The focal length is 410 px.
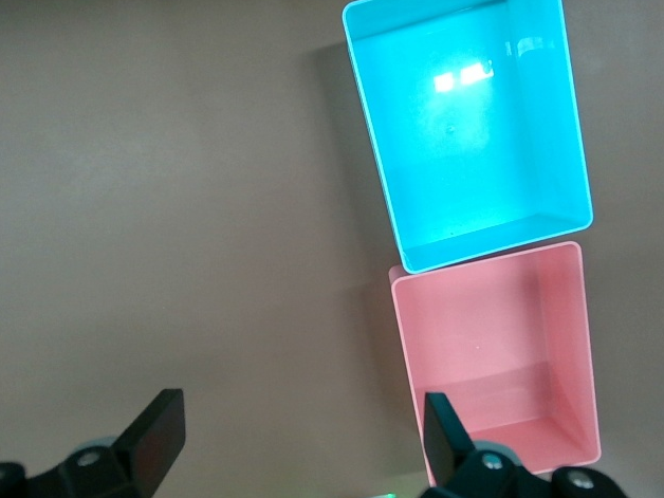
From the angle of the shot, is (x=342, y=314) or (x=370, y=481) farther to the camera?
(x=370, y=481)

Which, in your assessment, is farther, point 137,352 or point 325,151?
point 137,352

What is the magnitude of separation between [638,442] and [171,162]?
2.779 ft

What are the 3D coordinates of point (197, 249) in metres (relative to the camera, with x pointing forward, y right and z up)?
(0.598, -0.197, 0.000)

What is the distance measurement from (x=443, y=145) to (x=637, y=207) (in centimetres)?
29.9

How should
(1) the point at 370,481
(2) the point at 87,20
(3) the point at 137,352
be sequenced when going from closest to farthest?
(2) the point at 87,20 → (3) the point at 137,352 → (1) the point at 370,481

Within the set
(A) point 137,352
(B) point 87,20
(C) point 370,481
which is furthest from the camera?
(C) point 370,481

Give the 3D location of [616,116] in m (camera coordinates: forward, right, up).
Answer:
(0.564, 0.398, 0.184)

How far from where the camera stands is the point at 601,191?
22.93 inches

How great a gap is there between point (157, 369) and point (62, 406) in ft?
0.547

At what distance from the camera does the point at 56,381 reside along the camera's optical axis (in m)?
0.634

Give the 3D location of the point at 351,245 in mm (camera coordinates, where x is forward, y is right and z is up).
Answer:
(598, 29, 5)

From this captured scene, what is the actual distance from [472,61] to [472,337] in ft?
1.305

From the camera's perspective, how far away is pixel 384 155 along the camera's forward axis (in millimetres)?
577

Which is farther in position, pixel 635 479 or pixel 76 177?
pixel 635 479

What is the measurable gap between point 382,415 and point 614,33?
0.638 metres

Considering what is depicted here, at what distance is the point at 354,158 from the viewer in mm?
576

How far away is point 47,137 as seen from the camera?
570 mm

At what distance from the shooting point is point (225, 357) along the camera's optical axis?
0.628 m

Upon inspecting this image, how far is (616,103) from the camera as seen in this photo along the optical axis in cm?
56.1

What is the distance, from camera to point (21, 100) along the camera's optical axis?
22.12 inches

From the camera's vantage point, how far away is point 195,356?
62.8cm

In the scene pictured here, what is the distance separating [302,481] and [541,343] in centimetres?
44.4
